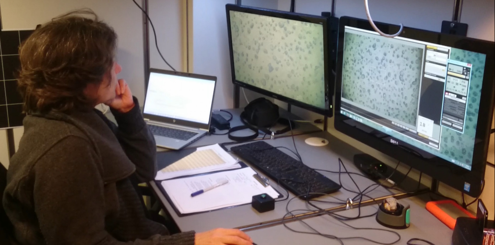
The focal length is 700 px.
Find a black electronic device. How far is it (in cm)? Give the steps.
Position in the image: (280, 55)
Opposite edges: (225, 7), (331, 98)
Size in the image = √((331 - 225)² + (98 - 7)²) = 140 px
Real size ≈ 46.8 cm
Depth = focal length · real size / size in the image = 700 · 46.8 / 140 = 234.0 cm
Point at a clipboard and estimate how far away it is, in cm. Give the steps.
Position in the image: (196, 213)
Opposite edges: (165, 197), (278, 190)
Size in the image = √((278 - 165)² + (197 - 190)²) = 113 px
Real size ≈ 30.5 cm
Depth = focal length · real size / size in the image = 700 · 30.5 / 113 = 188.9 cm
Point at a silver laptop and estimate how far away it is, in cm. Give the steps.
Position in the image: (179, 107)
Opposite edges: (171, 147), (184, 72)
Size in the image = √((184 - 171)² + (147 - 72)²) = 76 px
Real size ≈ 26.2 cm
Depth = focal length · real size / size in the image = 700 · 26.2 / 76 = 241.3 cm
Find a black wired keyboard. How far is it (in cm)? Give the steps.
Position in the image: (286, 170)
Opposite edges: (234, 146), (330, 192)
Size in the image = √((330 - 234)² + (192 - 146)²) = 106 px
Real size ≈ 31.0 cm
Depth = focal length · real size / size in the image = 700 · 31.0 / 106 = 204.7 cm
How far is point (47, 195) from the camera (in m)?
1.56
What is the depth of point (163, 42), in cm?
265.0
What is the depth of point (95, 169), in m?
1.62
